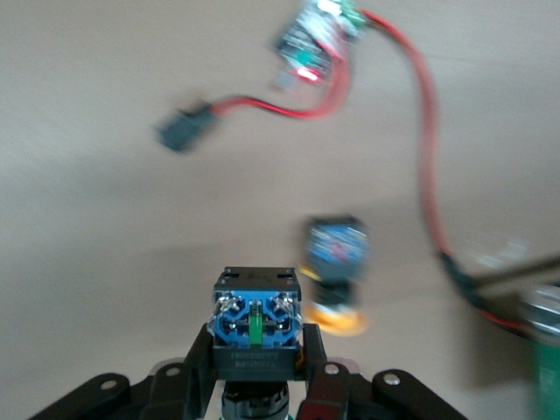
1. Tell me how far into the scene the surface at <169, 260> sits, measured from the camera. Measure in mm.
~249 mm
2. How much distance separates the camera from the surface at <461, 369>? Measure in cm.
~29.3 cm
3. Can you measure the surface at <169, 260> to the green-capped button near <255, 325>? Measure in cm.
~13.6 cm
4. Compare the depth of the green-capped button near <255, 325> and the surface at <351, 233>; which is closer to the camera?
the green-capped button near <255, 325>
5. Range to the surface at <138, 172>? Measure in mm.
~230 mm
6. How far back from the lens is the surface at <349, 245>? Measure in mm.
~226 mm
